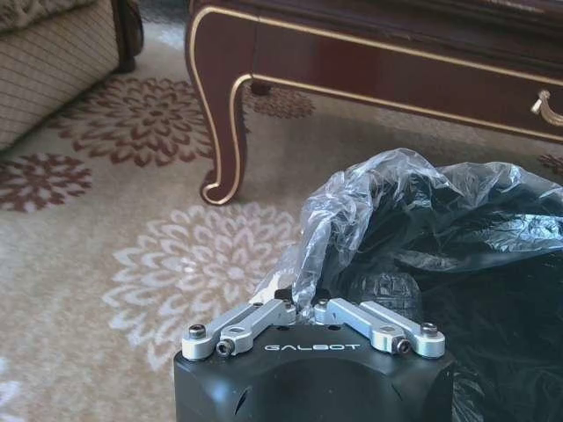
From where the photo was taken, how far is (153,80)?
1249mm

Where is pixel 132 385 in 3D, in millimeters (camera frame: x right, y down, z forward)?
(-212, 240, 485)

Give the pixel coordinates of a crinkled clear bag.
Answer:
[396,211]

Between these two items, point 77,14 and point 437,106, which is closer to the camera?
point 437,106

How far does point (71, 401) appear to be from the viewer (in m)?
0.459

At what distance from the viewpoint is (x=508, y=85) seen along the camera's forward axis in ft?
1.898

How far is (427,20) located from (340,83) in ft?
0.516

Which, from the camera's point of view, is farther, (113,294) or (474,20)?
(113,294)

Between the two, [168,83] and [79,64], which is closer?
[79,64]

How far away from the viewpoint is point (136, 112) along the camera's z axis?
1.062 m

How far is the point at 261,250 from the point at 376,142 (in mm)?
668

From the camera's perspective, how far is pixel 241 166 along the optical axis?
0.739 meters

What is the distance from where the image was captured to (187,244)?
2.293 ft

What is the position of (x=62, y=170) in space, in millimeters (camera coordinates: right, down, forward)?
(-511, -105, 801)

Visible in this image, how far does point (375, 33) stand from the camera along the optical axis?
0.544 metres

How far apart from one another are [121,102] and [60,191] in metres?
0.460

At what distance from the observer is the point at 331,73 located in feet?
1.936

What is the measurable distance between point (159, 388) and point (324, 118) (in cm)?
102.5
